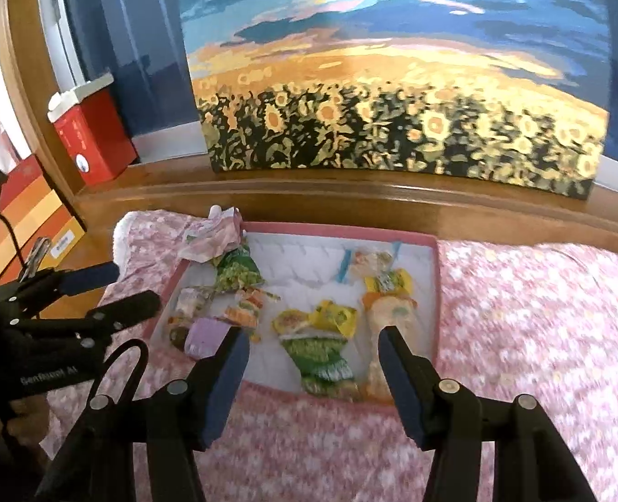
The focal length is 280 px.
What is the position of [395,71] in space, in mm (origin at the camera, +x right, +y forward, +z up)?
(82, 221, 173)

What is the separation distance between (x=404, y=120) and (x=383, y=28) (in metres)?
0.098

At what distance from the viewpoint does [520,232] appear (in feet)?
0.797

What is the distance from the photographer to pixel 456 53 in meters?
0.188

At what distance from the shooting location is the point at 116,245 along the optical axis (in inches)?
14.31

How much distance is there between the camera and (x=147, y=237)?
0.362m

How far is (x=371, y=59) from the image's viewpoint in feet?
0.722

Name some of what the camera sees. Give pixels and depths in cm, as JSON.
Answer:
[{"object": "pink spout pouch", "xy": [211, 235], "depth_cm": 28.6}, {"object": "green packet", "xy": [318, 355], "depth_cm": 21.4}, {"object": "red box", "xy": [95, 134], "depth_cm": 39.6}, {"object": "purple tin", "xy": [205, 336], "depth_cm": 24.7}, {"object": "yellow packet", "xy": [337, 313], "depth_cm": 24.6}, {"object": "pink-rimmed tray", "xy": [337, 227], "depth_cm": 30.1}]

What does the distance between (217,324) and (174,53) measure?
17.94 inches

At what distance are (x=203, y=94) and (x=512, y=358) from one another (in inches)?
17.20

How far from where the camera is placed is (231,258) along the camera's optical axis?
30.1cm

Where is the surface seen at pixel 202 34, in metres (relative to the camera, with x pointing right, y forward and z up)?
(-0.124, 0.236, 0.251)

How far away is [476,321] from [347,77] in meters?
0.269

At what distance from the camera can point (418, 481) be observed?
0.483ft

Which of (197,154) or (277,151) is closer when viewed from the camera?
(277,151)

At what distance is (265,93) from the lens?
271 mm

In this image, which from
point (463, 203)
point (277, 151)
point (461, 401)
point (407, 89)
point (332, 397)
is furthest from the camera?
point (277, 151)

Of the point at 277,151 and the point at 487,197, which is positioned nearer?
the point at 487,197
